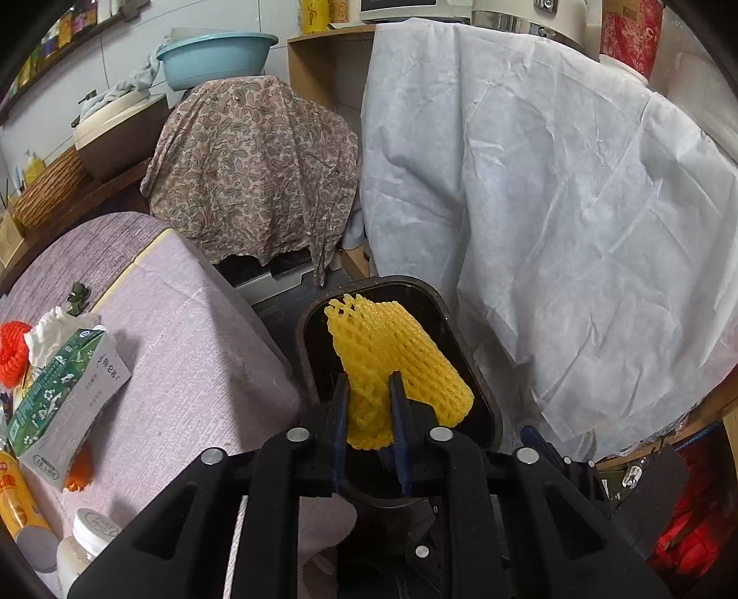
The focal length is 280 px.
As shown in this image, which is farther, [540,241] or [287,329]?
[287,329]

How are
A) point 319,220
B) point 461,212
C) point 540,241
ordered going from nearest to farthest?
1. point 540,241
2. point 461,212
3. point 319,220

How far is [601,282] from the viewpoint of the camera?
0.213 metres

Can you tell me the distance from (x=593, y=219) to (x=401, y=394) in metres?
0.260

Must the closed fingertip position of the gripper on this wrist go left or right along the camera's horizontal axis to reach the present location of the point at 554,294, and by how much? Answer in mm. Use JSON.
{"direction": "right", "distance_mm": 199}

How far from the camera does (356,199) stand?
0.878m

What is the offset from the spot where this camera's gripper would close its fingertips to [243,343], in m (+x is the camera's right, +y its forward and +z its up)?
(-0.109, 0.095, 0.004)

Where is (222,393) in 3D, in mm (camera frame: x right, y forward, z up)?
(-94, 156, -54)

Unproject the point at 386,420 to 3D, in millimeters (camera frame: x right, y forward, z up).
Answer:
(7, 115, -48)

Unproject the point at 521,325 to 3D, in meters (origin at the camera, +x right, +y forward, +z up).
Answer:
(0.183, 0.309, -0.020)

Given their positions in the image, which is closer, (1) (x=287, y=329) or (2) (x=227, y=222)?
(2) (x=227, y=222)

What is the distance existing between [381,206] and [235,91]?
45.6cm

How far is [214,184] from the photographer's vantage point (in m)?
0.585

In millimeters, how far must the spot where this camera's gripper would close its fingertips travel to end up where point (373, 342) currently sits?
19

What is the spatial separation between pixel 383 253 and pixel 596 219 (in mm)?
383

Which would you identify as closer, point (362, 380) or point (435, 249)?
point (362, 380)

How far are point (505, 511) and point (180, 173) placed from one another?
2.507 ft

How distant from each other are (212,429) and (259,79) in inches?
28.08

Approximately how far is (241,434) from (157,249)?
0.221 meters

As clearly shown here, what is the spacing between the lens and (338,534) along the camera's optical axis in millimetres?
196

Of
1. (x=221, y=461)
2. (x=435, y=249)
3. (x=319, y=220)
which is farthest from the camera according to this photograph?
(x=319, y=220)

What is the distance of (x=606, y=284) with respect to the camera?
0.209 meters

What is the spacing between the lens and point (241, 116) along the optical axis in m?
0.498

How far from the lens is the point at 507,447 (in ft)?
1.325

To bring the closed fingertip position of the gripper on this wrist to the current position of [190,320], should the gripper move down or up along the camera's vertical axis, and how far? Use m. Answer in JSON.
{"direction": "up", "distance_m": 0.026}

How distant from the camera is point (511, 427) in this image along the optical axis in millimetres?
416

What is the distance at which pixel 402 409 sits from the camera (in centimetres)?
8.8
